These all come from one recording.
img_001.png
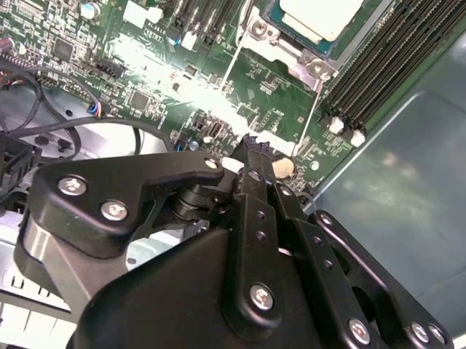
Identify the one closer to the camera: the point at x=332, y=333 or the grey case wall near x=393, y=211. the point at x=332, y=333
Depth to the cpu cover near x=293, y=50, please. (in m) roughly 0.185 m
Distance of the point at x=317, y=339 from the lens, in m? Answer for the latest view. roughly 0.067 m
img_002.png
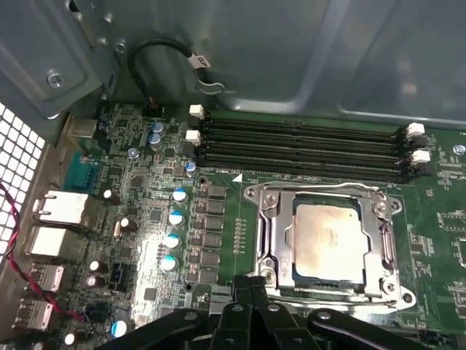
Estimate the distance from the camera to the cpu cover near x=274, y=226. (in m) roughly 0.174 m
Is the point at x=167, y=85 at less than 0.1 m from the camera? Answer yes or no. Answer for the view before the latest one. no
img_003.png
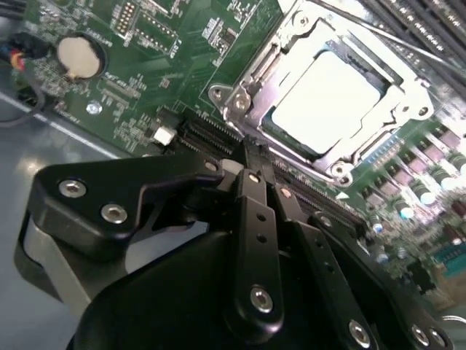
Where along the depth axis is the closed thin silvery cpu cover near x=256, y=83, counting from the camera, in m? roughly 0.143 m
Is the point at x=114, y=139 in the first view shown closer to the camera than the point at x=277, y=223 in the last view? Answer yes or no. no
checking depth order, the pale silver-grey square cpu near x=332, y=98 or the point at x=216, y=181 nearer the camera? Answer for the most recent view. the point at x=216, y=181
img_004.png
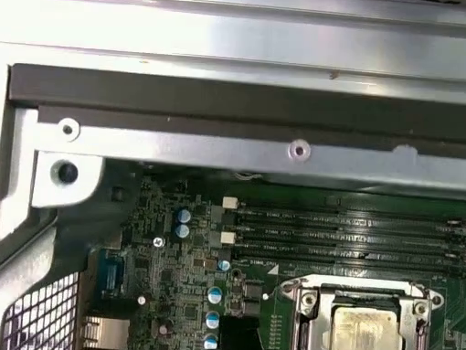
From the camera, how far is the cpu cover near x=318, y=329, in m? roughly 0.216 m
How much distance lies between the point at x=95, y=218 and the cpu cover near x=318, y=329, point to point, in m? roughly 0.156 m
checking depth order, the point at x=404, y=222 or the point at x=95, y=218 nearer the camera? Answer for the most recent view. the point at x=95, y=218
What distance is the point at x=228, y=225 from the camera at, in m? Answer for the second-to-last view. roughly 0.095 m
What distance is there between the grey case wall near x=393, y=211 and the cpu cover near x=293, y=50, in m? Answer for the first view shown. roughly 0.118 m
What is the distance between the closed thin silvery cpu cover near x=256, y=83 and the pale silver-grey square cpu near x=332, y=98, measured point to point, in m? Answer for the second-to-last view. roughly 0.038 m
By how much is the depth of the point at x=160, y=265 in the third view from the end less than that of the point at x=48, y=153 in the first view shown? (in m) 0.074 m
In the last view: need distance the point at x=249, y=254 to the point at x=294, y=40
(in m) roughly 0.152 m
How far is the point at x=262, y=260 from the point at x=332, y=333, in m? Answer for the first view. roughly 0.022 m
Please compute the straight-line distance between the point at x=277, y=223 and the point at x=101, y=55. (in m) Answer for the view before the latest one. roughly 0.117 m
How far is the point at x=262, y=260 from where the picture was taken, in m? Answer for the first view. roughly 0.074 m
